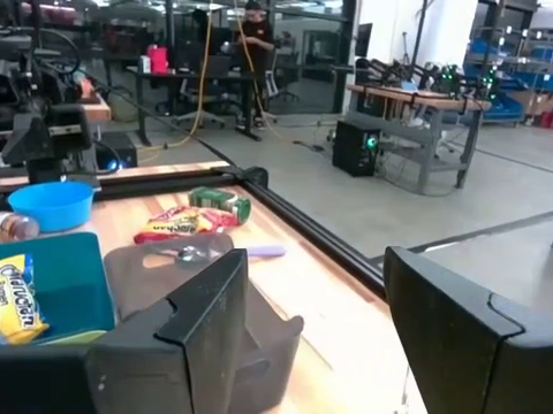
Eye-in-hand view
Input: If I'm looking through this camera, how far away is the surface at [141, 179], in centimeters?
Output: approximately 79.9 centimeters
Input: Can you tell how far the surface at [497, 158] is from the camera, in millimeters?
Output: approximately 4562 millimeters
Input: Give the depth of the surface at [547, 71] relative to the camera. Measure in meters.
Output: approximately 5.241 meters
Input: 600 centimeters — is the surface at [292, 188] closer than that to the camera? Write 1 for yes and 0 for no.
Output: 1
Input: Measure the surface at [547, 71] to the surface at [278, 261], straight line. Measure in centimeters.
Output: approximately 642.8 centimeters
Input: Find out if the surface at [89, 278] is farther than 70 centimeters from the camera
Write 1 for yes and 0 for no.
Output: 0
